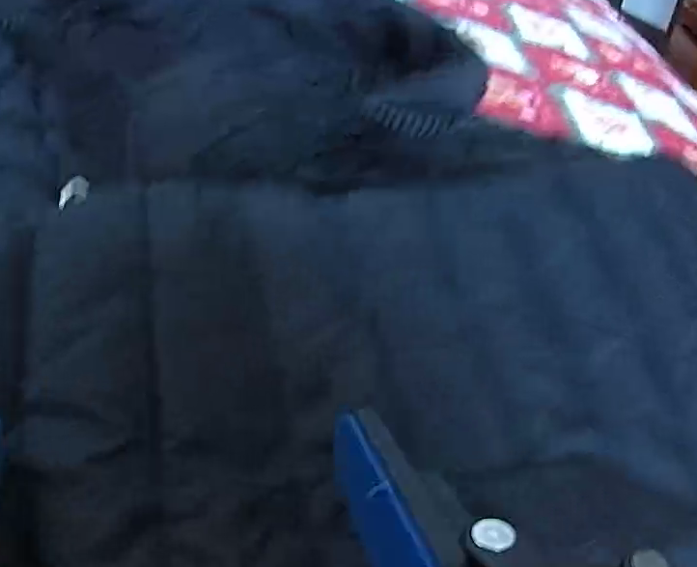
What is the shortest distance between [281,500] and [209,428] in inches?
0.90

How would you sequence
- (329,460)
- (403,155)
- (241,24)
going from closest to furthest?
(329,460) < (403,155) < (241,24)

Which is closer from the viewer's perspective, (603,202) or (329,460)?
(329,460)

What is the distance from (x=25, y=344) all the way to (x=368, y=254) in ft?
0.299

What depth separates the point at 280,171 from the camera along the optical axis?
194 millimetres

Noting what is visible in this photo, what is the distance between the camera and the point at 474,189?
0.175 metres

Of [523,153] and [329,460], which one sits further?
[523,153]

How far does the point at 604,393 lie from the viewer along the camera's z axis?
14.6cm

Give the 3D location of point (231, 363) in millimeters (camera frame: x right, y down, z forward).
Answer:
(-27, 19, 136)

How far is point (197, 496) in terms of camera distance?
113mm

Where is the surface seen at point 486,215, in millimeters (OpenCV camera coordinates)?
(41, -19, 170)

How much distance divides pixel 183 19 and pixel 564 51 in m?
0.341

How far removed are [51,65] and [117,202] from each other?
0.272 feet

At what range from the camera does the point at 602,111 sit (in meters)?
0.379

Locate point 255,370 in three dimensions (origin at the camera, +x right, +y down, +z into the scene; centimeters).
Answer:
(-2.1, 2.0, 13.6)

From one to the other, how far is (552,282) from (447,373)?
43 mm

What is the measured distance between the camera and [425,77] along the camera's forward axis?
202 millimetres

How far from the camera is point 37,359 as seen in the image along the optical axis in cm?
12.3

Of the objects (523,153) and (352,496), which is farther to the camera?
(523,153)

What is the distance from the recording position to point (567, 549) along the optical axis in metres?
0.121

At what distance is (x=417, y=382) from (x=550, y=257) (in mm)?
56

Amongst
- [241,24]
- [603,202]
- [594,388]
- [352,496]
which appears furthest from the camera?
[241,24]

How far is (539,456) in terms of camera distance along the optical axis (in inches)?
5.33
